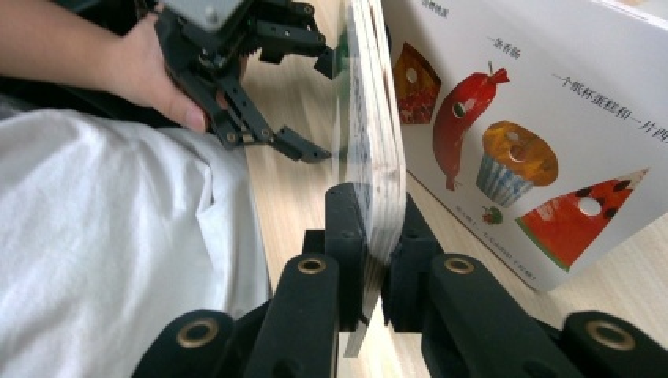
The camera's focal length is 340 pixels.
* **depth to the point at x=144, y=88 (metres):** 0.24
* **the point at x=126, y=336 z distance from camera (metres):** 0.23
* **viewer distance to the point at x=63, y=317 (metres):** 0.21
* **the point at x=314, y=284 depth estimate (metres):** 0.07
